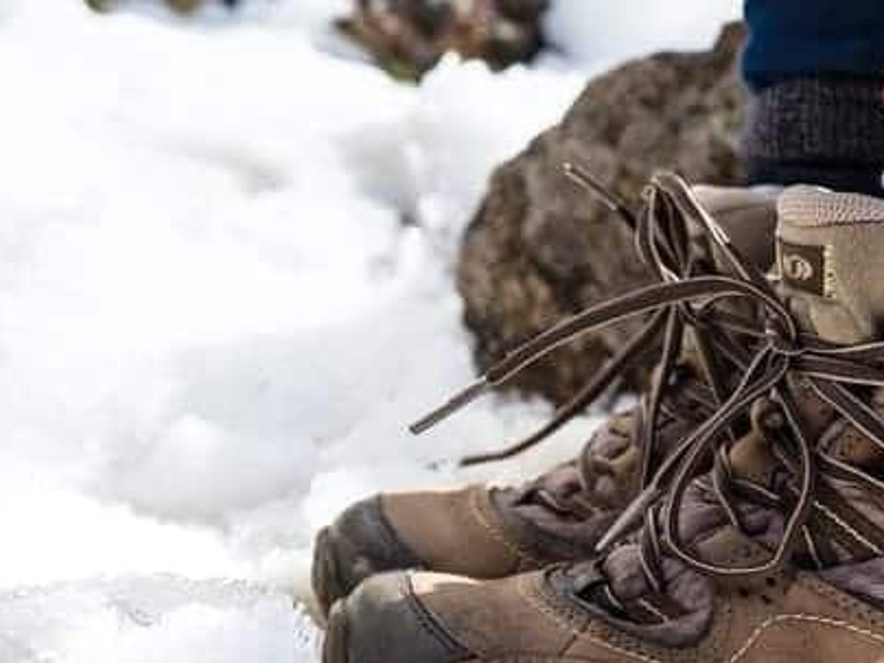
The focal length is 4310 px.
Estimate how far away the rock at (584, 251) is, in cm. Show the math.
Endpoints: (729, 23), (480, 369)
True size: about 17.1 cm
Size in the image = sqrt((729 - 480)^2 + (369 - 23)^2) = 426 px
Distance from the camera = focal length * true size / size in the image = 4310 * 17.1 / 426 = 173.0 cm
